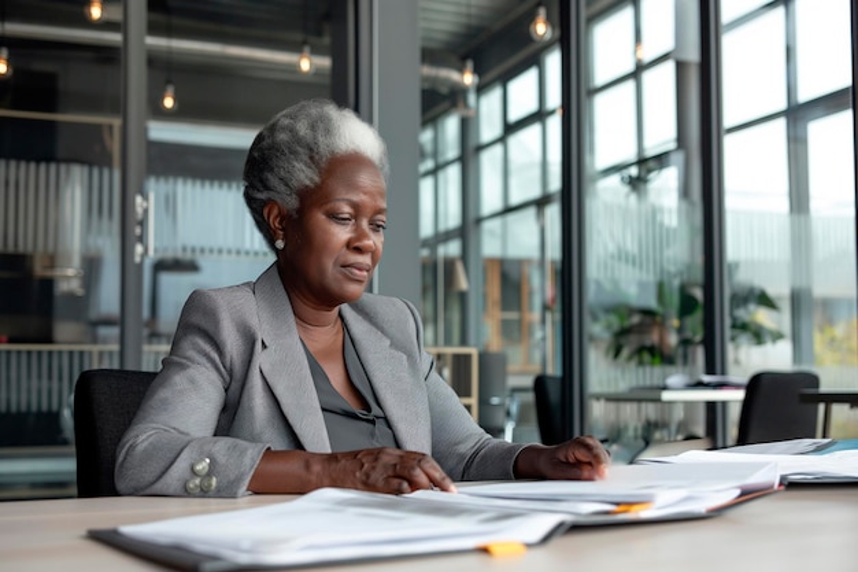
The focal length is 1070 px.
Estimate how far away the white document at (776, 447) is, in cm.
164.0
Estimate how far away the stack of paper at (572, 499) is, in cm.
106.7
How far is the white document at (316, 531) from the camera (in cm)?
80.1
